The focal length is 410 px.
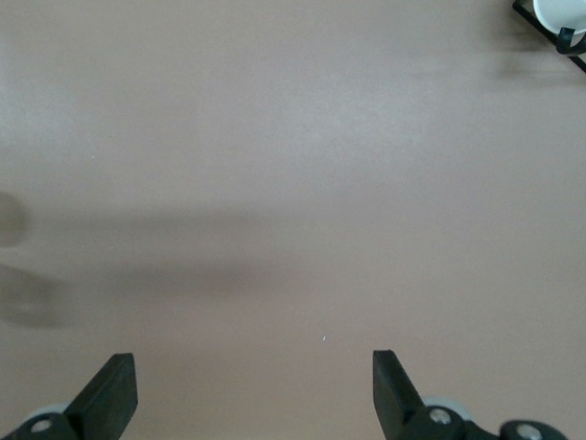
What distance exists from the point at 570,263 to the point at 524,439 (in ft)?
2.06

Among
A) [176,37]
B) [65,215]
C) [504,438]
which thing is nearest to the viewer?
[504,438]

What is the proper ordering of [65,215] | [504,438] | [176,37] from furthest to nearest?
[65,215] → [176,37] → [504,438]

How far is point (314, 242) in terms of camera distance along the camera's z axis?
60.2cm

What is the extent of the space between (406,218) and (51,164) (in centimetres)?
52.8

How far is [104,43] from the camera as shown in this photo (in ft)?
1.82

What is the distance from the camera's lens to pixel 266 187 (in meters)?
0.59

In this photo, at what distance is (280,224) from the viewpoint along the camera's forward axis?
0.60 m

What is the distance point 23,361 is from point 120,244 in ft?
0.83

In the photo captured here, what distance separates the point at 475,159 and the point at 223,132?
1.201ft

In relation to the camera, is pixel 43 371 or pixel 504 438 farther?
pixel 43 371

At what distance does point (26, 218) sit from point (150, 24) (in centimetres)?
34.1

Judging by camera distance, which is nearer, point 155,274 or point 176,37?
point 176,37

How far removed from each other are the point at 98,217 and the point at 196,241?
0.15 meters

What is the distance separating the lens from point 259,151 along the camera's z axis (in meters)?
0.58

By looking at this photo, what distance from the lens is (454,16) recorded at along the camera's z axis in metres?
0.55

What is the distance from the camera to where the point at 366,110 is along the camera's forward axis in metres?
0.57

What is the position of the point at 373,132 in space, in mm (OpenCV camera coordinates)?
(115, -126, 578)

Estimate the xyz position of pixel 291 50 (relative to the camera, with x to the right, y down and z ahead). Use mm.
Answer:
(-2, -237, 559)

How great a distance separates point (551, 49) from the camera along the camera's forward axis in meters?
0.56

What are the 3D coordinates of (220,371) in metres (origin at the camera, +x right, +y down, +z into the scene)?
(-0.113, 0.236, 0.632)

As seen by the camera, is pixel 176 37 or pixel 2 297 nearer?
pixel 176 37

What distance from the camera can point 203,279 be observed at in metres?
0.61
